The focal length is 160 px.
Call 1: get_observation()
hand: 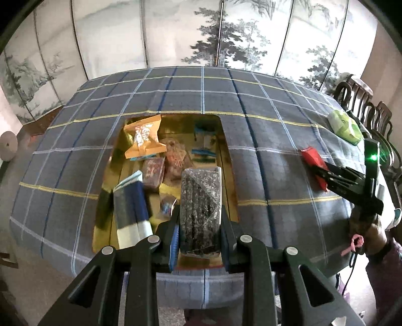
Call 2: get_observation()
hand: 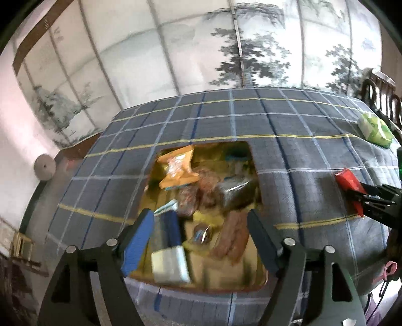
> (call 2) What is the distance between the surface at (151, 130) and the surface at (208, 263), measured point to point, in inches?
16.0
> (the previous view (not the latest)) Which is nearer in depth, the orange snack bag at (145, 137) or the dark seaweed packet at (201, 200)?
dark seaweed packet
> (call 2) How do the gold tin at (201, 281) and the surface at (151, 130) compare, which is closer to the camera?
gold tin at (201, 281)
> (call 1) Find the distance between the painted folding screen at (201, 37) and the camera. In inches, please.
27.8
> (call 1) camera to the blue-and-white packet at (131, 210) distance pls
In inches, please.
7.2
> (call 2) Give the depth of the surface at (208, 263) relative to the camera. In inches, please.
7.4
